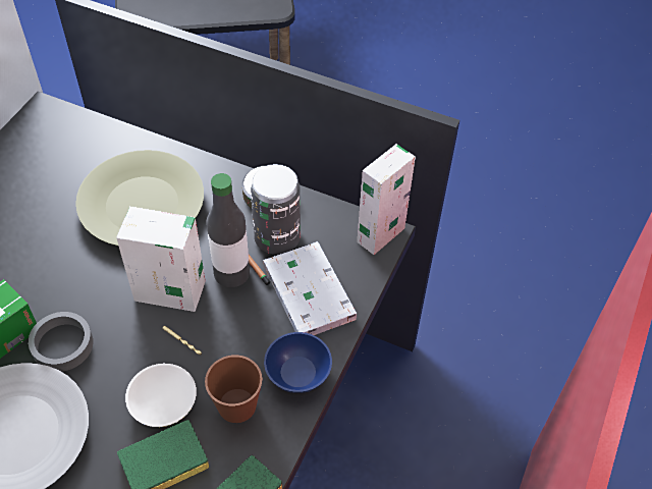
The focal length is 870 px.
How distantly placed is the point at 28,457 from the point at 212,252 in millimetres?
404

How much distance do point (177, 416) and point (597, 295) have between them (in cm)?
129.8

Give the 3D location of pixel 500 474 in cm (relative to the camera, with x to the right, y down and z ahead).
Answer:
(38.4, 50.5, 190.8)

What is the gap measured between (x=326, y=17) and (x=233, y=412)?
1887 millimetres

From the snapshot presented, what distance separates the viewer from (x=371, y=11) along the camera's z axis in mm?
2866

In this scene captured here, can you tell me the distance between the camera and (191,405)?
1268mm

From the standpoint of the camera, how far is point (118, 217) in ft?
4.945

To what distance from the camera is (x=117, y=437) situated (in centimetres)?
126.5

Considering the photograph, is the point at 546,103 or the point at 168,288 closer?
the point at 168,288

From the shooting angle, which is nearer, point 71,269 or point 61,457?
point 61,457

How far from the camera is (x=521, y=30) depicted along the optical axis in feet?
9.266

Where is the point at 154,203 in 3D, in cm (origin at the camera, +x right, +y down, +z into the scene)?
(-30.2, -7.3, 152.8)

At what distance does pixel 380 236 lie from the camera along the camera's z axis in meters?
1.448

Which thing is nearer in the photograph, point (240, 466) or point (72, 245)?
point (240, 466)

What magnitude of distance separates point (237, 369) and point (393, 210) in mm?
370

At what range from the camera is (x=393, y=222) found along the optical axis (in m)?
1.455

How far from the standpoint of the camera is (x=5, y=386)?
1300 mm
